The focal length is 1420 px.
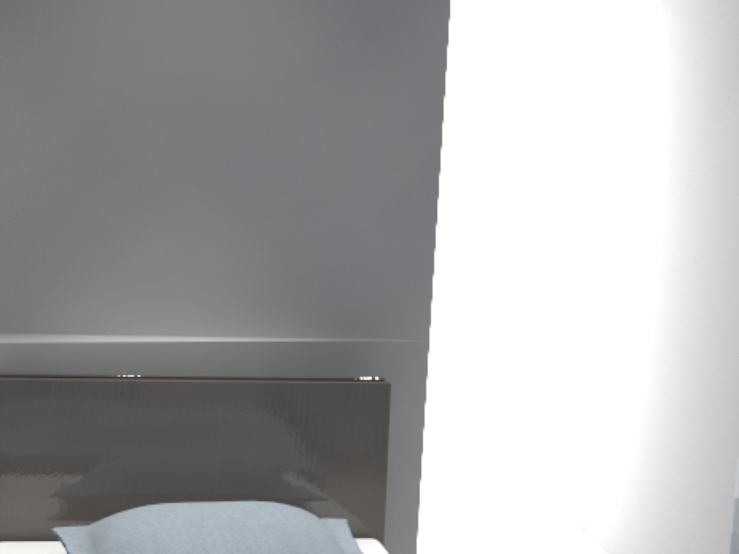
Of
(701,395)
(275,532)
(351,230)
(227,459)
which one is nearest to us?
(275,532)

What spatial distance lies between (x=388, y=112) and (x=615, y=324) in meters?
1.63

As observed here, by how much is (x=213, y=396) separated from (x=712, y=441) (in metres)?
1.65

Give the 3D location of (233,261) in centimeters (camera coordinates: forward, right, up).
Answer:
(377, -36, 4)

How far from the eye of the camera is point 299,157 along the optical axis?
3.78m

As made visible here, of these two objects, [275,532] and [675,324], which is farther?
[675,324]

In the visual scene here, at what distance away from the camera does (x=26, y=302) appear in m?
3.66

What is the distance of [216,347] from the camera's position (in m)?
3.72

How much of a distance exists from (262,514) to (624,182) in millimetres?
2281

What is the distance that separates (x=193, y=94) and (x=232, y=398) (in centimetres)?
80

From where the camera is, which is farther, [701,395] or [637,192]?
[637,192]

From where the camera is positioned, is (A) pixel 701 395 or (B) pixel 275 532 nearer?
(B) pixel 275 532

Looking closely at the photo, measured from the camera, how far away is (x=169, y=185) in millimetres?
3705

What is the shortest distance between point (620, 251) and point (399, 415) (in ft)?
4.81

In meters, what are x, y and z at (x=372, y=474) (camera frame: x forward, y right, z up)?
(3.70, 0.01, -0.52)

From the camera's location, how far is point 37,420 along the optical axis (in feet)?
11.4

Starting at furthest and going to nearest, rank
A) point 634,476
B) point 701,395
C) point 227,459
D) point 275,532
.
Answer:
point 634,476 > point 701,395 > point 227,459 > point 275,532

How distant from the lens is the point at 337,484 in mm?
3679

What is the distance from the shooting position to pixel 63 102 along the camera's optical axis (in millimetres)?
3613

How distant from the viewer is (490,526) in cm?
531

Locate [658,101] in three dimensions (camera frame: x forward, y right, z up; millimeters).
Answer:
(4810, 955, 582)

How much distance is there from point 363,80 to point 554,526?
7.43ft

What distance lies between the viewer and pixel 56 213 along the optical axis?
3644mm
